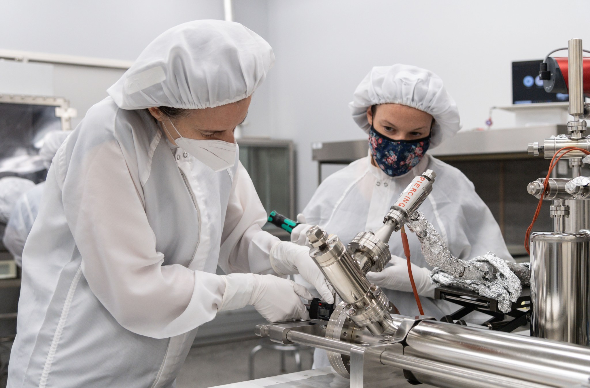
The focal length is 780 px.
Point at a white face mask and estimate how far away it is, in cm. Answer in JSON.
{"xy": [208, 151], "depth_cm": 150.4}
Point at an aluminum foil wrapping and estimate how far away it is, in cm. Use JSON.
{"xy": [472, 269], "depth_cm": 144.1}
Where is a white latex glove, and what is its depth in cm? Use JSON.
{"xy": [266, 296], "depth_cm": 150.7}
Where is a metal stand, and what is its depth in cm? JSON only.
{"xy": [486, 308], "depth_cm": 142.4}
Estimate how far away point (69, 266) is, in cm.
144.3
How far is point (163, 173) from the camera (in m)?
1.493
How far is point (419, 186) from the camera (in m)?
1.263
